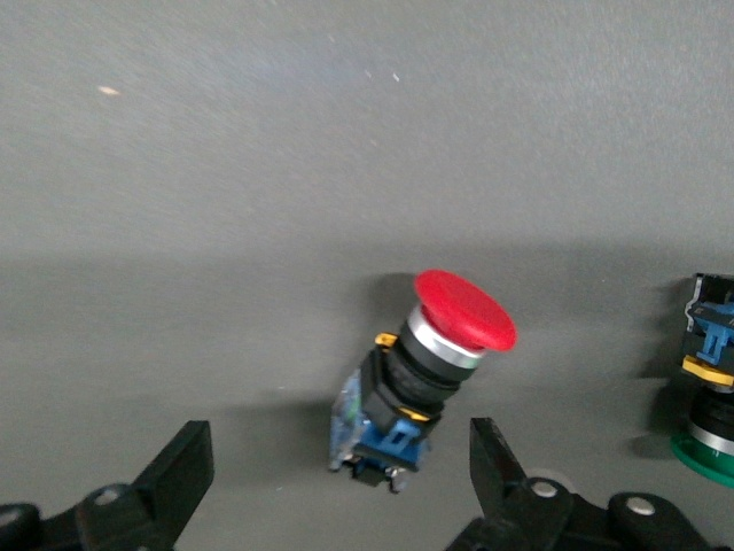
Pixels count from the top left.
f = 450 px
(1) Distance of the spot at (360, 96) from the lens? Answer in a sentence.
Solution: The spot at (360, 96) has a depth from the camera of 163 millimetres.
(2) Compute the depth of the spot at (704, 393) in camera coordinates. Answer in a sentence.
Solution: In camera coordinates, the spot at (704, 393) has a depth of 177 millimetres.
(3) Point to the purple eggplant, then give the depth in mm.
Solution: There isn't a purple eggplant in this view.
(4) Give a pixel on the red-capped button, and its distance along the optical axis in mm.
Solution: (426, 378), 145 millimetres
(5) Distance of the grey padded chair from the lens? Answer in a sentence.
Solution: I can't see the grey padded chair here.
